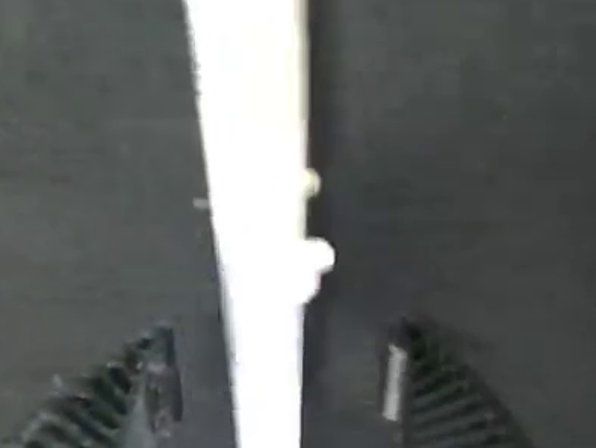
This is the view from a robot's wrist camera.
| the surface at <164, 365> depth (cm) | 11.5 |
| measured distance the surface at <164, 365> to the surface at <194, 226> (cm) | 2.5 |
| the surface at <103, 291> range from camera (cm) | 12.9 |
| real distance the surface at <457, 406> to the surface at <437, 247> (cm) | 2.9 |
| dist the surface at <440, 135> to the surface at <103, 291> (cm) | 6.8 |
